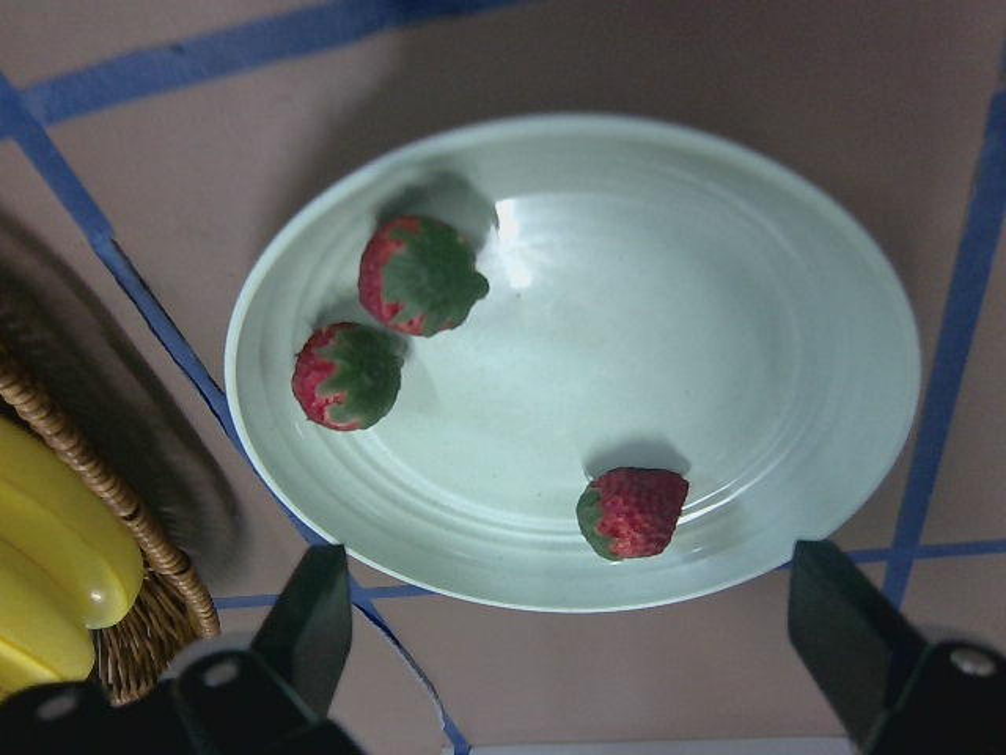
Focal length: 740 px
1. If a gripper can open just wide enough to grasp the strawberry at (420, 282), can it open wide enough to grasp the plate at (689, 315)?
(A) yes
(B) no
B
2. If a lidar swept both from the same distance, which of the plate at (689, 315) or the strawberry at (420, 282) would it hit with fewer beams?
(A) the plate
(B) the strawberry
B
3. The plate at (689, 315) would vanish from the frame earliest under a pan in which direction, right or left?
(A) left
(B) right
A
